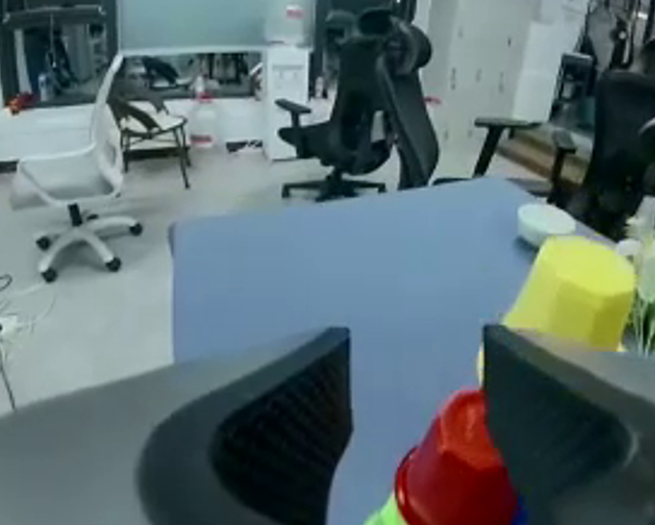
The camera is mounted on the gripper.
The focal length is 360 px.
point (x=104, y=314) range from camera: 146.4cm
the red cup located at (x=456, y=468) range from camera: 16.8cm
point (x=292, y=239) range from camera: 58.4cm
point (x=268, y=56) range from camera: 227.4cm
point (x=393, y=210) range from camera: 65.8cm
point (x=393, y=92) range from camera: 96.3cm
